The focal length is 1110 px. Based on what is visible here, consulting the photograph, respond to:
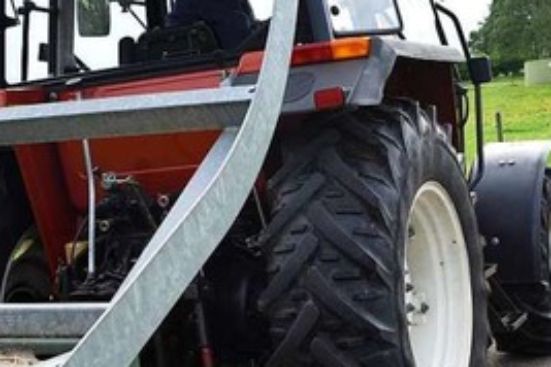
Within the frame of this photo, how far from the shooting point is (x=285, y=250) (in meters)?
3.64

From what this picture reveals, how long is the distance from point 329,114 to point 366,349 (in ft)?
2.82

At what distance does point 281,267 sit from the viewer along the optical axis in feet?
11.9

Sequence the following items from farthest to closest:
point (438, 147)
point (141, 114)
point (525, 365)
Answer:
point (525, 365) → point (438, 147) → point (141, 114)

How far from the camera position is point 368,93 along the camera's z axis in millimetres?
3704

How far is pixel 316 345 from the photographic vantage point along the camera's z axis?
3594 mm

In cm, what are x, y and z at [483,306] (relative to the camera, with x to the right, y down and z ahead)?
(86, 51, 452)

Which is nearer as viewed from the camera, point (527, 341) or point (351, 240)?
point (351, 240)

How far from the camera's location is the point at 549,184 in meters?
6.07

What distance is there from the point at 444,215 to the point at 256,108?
66.4 inches

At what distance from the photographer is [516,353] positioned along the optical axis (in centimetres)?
616

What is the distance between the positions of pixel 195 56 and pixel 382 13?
790 millimetres

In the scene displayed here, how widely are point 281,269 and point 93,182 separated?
98 cm

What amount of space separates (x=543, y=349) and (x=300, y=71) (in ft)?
9.62

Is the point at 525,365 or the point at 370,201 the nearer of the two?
the point at 370,201

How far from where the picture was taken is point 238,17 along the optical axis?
4.49m

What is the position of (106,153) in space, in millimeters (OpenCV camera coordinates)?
(-650, -114, 4330)

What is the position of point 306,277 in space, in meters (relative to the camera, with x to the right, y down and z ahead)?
(0.10, 0.31, 3.61)

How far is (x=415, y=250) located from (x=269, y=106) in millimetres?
1557

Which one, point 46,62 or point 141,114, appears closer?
point 141,114

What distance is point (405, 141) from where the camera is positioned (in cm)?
393

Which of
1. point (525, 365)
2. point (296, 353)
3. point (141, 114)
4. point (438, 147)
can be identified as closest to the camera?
point (141, 114)

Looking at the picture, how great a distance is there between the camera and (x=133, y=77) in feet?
14.7
